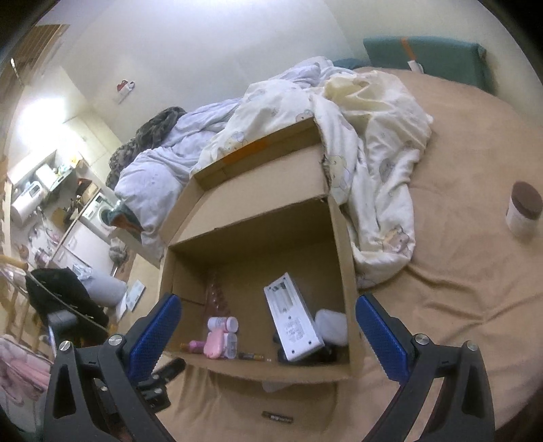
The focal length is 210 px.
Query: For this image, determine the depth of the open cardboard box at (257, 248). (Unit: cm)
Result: ~32.6 centimeters.
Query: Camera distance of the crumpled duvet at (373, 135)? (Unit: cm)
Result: ~32.4 centimeters.
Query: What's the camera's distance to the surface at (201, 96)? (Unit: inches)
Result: ~51.7 inches.
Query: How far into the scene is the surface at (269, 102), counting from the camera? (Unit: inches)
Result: ~15.2 inches.
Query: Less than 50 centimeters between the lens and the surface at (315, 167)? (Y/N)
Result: Y.
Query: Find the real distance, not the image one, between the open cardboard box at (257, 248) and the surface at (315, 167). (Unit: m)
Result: ~0.149 meters.
